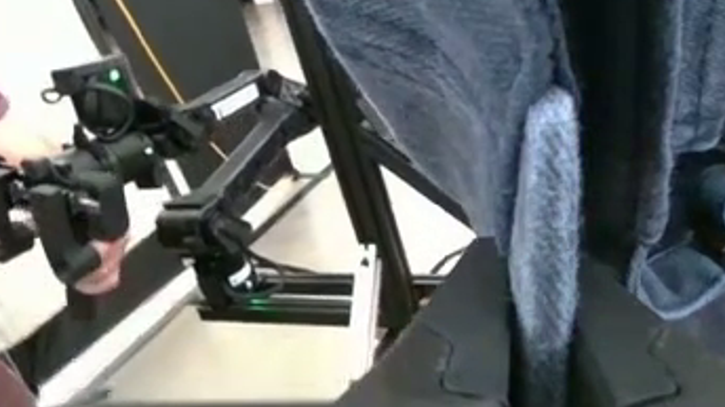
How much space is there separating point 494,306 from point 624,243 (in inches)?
1.47

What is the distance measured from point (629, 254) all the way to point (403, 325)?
0.67 metres

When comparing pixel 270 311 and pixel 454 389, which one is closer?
pixel 454 389

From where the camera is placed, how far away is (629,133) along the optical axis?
0.322 feet

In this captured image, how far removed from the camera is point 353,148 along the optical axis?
66.3 cm

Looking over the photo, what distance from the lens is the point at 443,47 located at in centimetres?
9.2

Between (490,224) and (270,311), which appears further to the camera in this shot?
(270,311)

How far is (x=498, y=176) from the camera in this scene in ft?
0.28

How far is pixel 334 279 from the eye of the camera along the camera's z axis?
0.86 metres

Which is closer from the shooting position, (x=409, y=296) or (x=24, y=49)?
(x=409, y=296)

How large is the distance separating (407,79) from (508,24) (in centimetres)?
2.5

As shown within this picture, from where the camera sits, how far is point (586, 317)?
7.4 cm

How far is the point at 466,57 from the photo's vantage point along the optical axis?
0.291 ft

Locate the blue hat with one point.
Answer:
[614,1]

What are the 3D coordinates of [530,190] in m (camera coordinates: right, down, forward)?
(0.019, -0.001, 0.076)

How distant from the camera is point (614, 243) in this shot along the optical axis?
10.4 centimetres

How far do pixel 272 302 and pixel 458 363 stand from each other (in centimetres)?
82.3

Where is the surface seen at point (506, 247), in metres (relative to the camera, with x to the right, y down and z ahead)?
(0.019, 0.006, 0.086)
